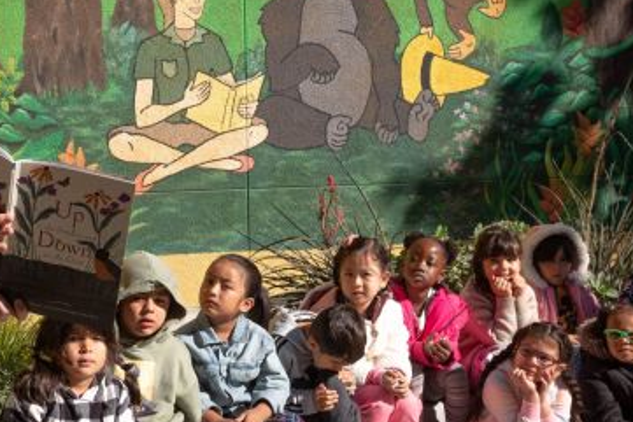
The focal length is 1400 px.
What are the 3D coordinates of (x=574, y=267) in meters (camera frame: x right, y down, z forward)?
(1.22, 0.27, 6.68)

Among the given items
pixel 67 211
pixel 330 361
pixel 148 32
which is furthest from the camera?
pixel 148 32

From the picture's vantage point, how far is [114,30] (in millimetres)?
7626

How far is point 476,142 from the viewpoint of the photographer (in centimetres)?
871

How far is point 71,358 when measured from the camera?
425 cm

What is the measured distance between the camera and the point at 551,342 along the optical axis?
5544 millimetres

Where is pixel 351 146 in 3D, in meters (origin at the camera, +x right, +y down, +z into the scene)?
(0.21, -0.38, 8.32)

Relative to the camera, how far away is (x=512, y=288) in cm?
622

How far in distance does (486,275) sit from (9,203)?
4.08m

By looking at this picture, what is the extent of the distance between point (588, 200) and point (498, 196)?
554 millimetres

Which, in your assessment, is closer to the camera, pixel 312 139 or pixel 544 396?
pixel 544 396

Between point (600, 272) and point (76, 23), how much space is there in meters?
3.13

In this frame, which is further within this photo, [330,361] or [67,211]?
[330,361]

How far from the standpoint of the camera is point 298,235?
8.15 meters

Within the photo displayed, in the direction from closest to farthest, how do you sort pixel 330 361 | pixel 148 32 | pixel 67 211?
pixel 67 211 < pixel 330 361 < pixel 148 32

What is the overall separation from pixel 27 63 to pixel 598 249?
3.25 m

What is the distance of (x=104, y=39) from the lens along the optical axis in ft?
24.9

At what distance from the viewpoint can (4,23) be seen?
7.36 meters

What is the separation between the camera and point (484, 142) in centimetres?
873

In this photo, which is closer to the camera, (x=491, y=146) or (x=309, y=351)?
(x=309, y=351)

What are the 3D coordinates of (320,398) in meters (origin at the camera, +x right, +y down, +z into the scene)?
(0.01, 0.71, 5.28)

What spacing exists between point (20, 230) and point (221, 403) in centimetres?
266

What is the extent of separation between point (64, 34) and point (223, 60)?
0.94 m
